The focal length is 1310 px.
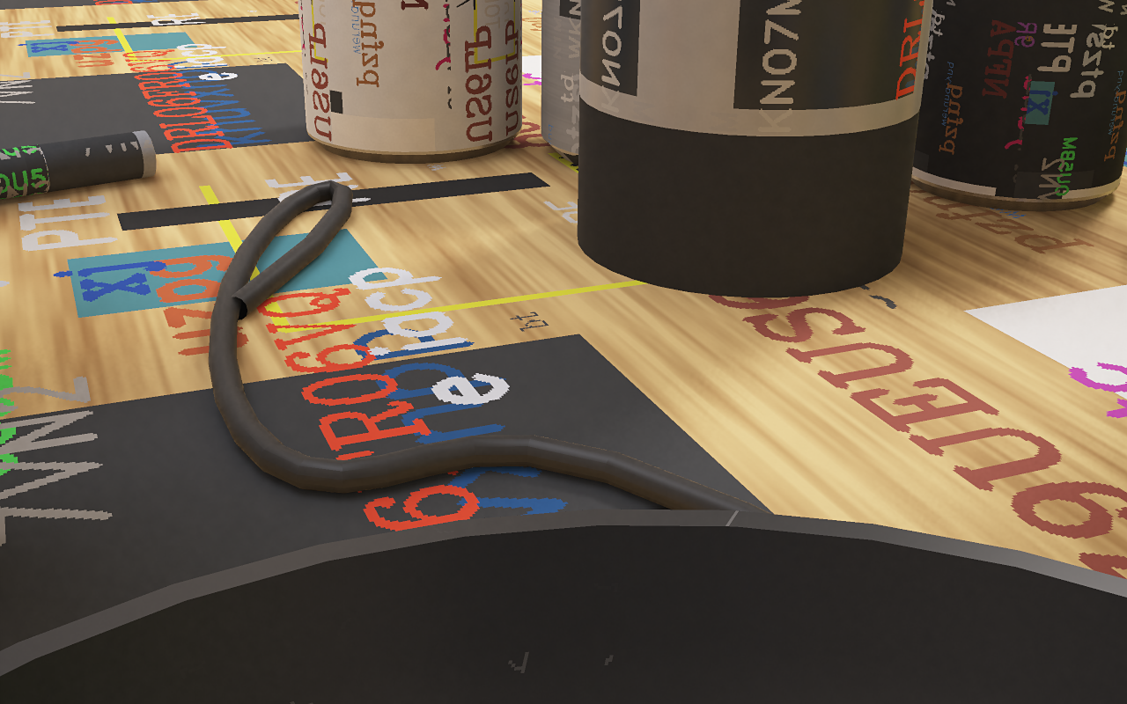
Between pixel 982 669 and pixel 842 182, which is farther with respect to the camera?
pixel 842 182

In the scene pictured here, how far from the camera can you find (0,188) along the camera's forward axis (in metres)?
0.379

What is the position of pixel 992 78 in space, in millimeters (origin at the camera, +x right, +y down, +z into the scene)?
(122, -78, 373)

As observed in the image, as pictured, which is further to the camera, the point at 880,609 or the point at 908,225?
the point at 908,225

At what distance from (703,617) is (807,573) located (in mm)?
11

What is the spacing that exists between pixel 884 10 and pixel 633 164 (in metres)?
0.068

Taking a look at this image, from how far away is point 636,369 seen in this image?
28.0 centimetres

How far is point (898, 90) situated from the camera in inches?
12.30

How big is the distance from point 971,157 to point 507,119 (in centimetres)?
14.9

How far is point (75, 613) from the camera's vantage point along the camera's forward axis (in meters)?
0.196

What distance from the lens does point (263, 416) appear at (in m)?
0.257

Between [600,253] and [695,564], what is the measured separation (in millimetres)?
220

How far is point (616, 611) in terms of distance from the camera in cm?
12.4

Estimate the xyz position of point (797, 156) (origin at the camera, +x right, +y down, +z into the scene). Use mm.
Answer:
(54, -46, 306)

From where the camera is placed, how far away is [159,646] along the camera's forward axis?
0.110 metres

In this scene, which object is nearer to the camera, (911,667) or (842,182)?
(911,667)

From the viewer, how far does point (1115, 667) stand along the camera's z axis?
0.373 feet
